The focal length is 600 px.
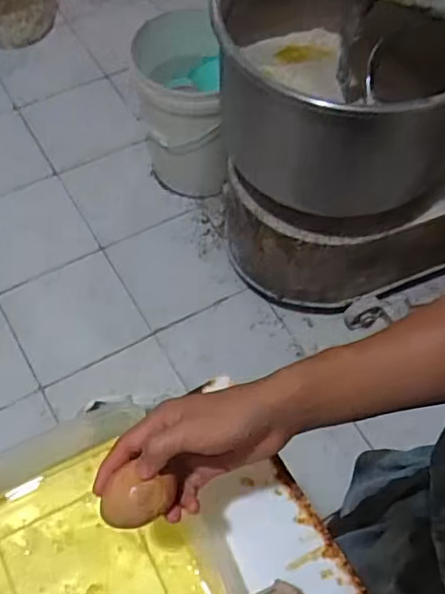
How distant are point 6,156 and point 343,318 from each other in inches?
43.47

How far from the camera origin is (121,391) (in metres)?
1.416

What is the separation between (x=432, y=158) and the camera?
1.095 m

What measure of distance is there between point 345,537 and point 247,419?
0.807ft

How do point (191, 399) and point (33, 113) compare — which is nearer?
point (191, 399)

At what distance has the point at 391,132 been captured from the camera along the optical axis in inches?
40.22

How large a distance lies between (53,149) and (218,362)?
867mm

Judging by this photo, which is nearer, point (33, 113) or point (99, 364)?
point (99, 364)

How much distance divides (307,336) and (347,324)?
0.104m

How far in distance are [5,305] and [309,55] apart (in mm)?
919

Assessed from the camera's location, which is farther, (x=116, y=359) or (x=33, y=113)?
(x=33, y=113)

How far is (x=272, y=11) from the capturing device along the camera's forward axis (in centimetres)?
126.2

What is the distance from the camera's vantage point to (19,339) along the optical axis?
1530 mm

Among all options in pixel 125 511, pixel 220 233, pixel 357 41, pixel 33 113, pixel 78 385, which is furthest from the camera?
pixel 33 113

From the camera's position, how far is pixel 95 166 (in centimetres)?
169.8

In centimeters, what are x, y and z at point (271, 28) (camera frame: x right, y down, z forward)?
(10.3, -54.1, 129.5)

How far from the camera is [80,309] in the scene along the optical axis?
1.554m

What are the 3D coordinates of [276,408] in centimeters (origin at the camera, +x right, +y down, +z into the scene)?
(3.7, 7.6, 39.6)

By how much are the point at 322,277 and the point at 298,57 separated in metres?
0.466

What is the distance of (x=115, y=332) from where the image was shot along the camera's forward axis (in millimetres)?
1575

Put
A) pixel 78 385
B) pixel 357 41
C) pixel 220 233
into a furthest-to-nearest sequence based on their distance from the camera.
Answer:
pixel 220 233 > pixel 78 385 > pixel 357 41

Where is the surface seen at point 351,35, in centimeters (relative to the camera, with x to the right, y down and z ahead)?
(21.9, -43.1, 105.3)

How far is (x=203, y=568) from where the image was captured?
0.483 metres
